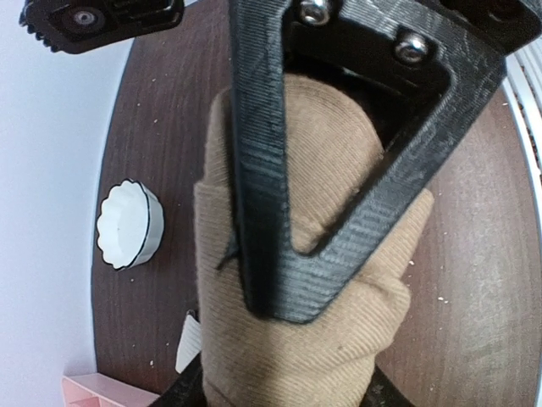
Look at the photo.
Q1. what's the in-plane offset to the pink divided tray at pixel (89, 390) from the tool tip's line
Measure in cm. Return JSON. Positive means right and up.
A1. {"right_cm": -29.6, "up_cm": -29.5}

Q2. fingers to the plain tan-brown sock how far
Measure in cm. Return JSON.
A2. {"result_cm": 4.2}

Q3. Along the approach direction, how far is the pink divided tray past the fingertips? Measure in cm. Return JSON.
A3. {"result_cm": 10.9}

